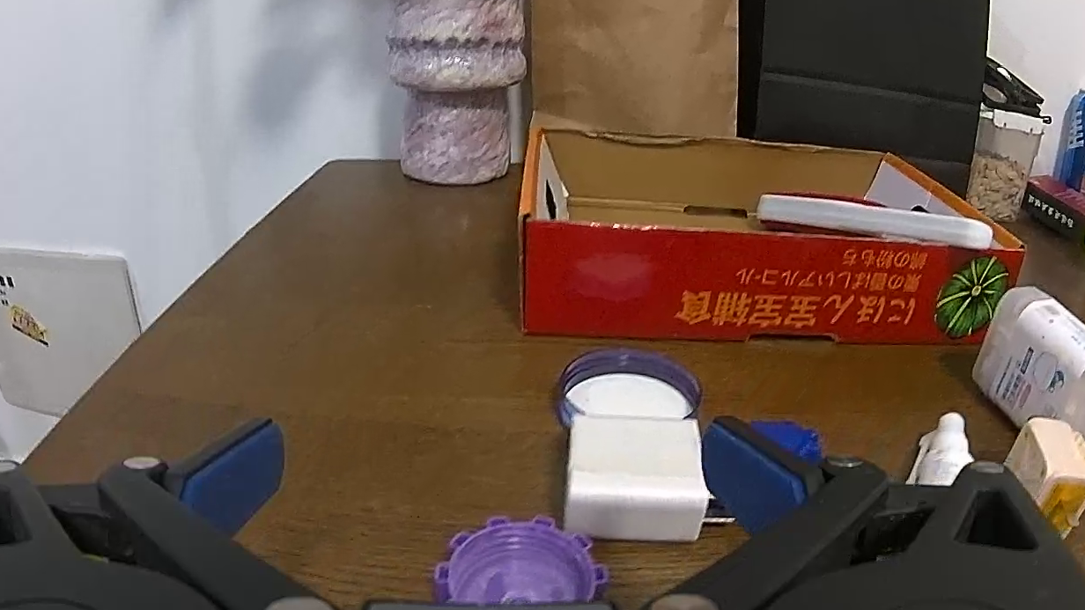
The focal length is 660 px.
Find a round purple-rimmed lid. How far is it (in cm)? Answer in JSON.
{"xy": [608, 382], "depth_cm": 32.0}
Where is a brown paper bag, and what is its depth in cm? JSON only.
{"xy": [631, 1], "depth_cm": 57.7}
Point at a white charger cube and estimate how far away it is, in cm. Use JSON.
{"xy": [631, 470], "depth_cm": 22.4}
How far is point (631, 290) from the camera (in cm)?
34.8
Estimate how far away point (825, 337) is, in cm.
35.8
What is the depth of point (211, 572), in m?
0.064
